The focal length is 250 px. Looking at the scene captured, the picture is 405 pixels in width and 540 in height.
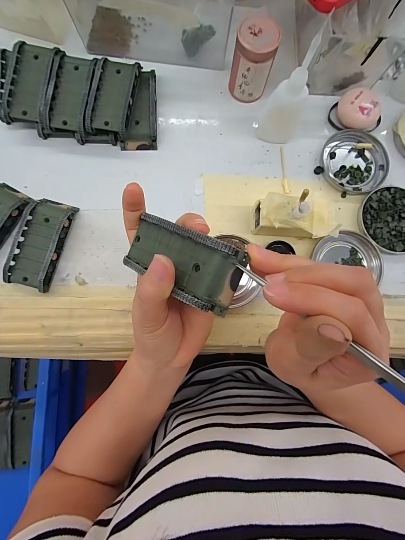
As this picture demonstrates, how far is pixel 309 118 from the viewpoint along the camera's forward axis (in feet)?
1.032

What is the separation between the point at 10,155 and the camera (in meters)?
0.299

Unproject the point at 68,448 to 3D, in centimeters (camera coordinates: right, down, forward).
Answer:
(-14.3, 19.0, 27.0)

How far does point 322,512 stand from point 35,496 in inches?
10.20

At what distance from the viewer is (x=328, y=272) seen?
13.5 cm

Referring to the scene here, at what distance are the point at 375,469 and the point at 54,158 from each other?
0.424 m

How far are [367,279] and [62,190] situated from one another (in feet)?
1.015

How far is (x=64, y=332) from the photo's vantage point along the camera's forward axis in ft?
0.857

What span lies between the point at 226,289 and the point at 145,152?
22.6 centimetres

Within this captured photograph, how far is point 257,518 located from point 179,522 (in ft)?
0.161

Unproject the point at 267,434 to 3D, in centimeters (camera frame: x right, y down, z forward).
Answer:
(5.4, 13.5, 20.9)

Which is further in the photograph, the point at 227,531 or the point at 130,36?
the point at 130,36

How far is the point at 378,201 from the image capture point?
0.954 ft

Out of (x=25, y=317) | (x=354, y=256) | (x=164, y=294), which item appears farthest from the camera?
(x=354, y=256)

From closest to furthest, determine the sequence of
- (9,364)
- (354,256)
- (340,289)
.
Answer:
(340,289) < (354,256) < (9,364)

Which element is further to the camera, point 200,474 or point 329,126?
point 329,126

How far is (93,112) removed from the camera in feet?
0.904

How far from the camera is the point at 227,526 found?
153mm

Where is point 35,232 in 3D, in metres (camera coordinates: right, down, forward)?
(-0.179, -0.040, 0.271)

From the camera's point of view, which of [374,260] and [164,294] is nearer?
[164,294]

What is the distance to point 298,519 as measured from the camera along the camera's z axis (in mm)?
159

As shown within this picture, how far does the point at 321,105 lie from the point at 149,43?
23.1 centimetres

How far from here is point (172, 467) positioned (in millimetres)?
181
